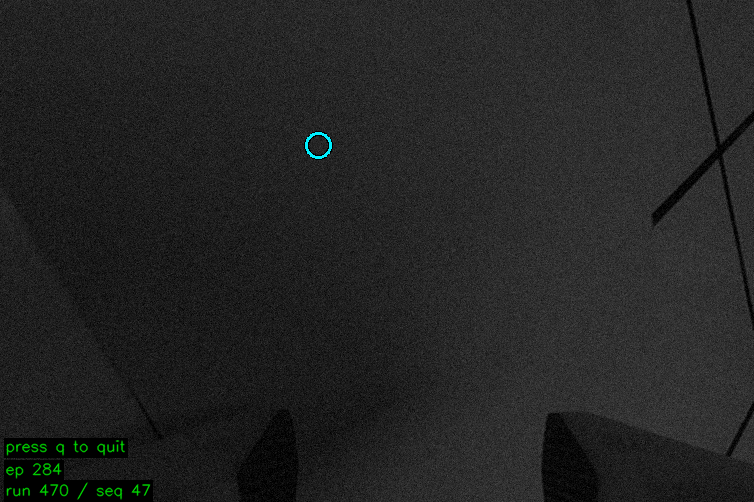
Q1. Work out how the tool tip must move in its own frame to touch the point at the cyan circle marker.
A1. Left 1.7 centimeters, up 3.6 centimeters, forward 3.1 centimeters.

